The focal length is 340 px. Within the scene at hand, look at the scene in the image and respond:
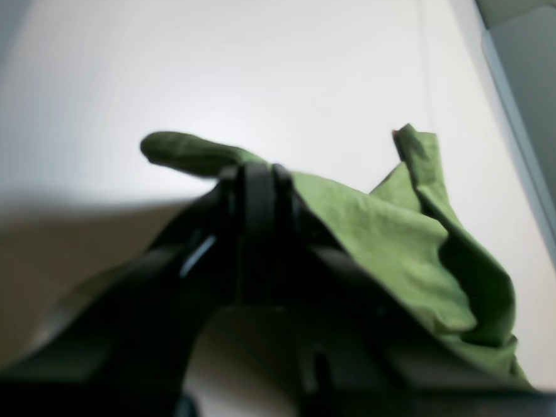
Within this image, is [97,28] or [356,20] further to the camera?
[356,20]

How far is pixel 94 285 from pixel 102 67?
0.118m

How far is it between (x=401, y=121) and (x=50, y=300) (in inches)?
14.48

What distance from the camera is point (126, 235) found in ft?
0.567

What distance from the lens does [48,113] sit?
158 mm

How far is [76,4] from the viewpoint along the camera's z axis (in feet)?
0.577

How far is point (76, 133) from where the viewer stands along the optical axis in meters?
0.165

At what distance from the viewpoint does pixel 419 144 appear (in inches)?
14.84

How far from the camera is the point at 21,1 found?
158 mm

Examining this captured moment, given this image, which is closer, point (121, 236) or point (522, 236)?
point (121, 236)

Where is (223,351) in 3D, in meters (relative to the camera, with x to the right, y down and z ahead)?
(-0.032, 0.084, 0.198)

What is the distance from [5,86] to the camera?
147 mm

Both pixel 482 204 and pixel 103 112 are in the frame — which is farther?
pixel 482 204

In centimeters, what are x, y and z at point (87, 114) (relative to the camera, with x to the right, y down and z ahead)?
(-10.0, -4.9, 17.0)

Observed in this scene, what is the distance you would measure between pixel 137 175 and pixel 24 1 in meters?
0.102

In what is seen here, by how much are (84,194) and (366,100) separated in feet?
0.926

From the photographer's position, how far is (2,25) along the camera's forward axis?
150 mm

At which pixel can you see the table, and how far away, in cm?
[247, 58], 25.3 cm
